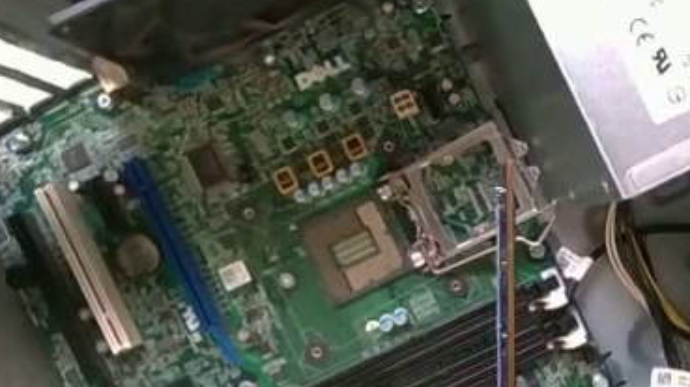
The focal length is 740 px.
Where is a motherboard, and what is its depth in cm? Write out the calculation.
Position in the image: (244, 249)
Opposite edges: (62, 380), (533, 184)
Size in pixels = √((533 - 62)² + (380 - 184)²) = 510 px
Real size ≈ 24.9 cm
Distance = focal length · real size / size in pixels = 740 · 24.9 / 510 = 36.1 cm
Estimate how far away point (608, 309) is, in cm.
37.2
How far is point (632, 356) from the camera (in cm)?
37.3
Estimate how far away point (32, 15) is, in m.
0.267
